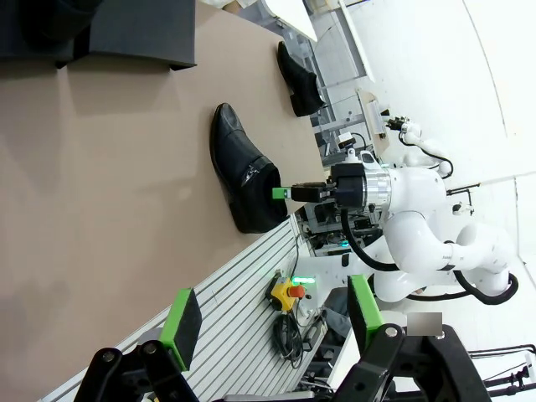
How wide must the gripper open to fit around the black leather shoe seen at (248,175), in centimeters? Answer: 10.0 centimeters
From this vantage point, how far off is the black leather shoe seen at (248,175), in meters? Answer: 0.563 meters
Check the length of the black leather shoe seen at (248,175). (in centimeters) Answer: 27.1 centimeters
